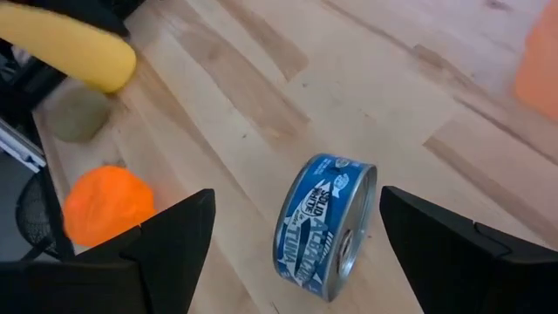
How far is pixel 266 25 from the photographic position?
1.011 ft

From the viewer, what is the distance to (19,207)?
0.357 metres

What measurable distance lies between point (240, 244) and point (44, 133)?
1.118 feet

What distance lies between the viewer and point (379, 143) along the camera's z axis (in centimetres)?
22.5

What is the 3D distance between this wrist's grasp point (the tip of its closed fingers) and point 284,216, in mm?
42

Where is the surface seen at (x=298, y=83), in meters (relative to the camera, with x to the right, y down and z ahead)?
(0.020, -0.067, 0.270)

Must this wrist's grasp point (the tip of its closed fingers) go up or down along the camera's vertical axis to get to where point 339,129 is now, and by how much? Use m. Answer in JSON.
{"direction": "up", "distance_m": 0.039}

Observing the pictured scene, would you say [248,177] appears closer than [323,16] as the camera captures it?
Yes

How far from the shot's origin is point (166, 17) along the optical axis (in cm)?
37.5

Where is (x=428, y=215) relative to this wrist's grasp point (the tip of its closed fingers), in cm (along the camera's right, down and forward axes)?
(3.4, -0.1, -2.7)

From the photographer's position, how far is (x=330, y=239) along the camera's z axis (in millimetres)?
136

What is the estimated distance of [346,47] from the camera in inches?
10.40

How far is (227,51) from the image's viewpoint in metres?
0.316

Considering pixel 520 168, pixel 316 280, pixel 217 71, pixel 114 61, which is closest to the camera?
pixel 316 280

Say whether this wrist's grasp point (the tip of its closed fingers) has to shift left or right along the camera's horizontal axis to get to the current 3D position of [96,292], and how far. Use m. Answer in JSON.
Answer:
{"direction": "left", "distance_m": 0.040}

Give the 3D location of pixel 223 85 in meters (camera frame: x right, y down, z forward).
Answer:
(-0.057, -0.073, 0.302)

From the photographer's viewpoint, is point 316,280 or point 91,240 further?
point 91,240

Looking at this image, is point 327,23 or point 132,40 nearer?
point 327,23

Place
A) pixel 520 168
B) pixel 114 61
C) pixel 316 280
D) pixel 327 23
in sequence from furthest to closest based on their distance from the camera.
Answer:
pixel 114 61
pixel 327 23
pixel 520 168
pixel 316 280

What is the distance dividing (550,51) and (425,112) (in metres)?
0.080

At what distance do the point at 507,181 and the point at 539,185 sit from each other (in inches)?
0.65

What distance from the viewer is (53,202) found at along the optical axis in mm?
335

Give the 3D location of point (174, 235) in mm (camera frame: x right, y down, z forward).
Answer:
(-26, 21, 72)

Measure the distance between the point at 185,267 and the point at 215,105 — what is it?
236 millimetres

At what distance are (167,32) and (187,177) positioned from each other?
20.5cm

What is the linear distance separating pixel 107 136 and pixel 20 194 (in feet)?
0.495

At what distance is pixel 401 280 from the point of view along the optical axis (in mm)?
191
